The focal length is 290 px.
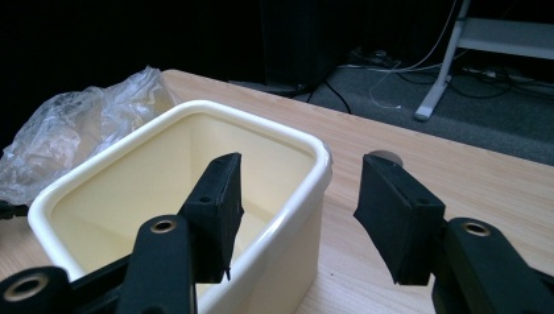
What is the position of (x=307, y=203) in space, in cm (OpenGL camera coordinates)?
(1.8, -2.7, -16.8)

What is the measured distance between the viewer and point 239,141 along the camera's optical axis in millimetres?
253

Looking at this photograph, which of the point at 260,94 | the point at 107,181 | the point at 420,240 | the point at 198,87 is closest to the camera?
the point at 420,240

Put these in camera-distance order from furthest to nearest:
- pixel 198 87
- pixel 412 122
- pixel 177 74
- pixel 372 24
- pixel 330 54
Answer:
pixel 372 24, pixel 330 54, pixel 412 122, pixel 177 74, pixel 198 87

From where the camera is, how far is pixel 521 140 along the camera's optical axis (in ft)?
4.235

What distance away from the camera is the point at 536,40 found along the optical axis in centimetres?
135.6

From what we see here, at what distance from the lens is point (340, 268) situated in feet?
0.929

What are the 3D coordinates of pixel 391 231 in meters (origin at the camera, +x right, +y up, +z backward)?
(0.031, -0.020, -0.078)

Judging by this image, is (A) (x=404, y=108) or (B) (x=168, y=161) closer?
(B) (x=168, y=161)

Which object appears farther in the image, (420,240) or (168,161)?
(168,161)

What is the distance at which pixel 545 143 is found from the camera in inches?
49.71

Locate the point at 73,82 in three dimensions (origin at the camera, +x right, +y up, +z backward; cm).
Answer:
(-72.9, 26.7, -101.5)

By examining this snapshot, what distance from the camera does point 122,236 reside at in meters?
0.253

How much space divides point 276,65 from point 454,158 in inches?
57.39

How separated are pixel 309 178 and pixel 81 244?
7.08 inches

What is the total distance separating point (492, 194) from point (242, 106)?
1.299ft

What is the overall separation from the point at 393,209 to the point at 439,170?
0.338 meters

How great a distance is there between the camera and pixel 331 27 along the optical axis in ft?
5.504

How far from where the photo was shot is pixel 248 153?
254 mm

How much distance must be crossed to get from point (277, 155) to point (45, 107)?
0.267 meters

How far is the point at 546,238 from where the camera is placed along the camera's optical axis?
0.284m

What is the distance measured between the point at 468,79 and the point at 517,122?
433 millimetres

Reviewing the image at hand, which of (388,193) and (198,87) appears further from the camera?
(198,87)
